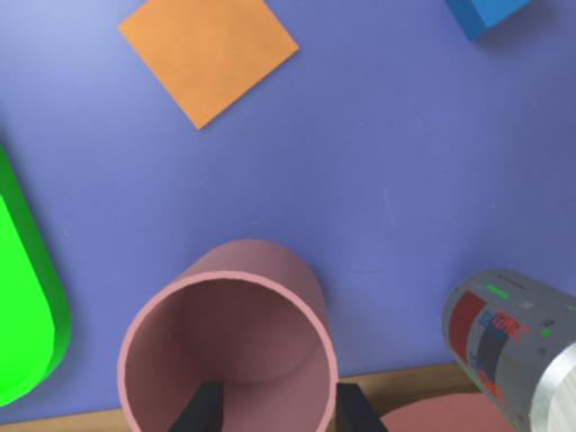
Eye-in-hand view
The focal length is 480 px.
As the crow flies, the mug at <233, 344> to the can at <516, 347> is 162mm.
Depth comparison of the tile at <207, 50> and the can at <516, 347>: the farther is the tile.
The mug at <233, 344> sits 294mm from the camera.
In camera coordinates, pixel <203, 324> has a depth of 294mm.
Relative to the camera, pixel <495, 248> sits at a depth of 291mm.
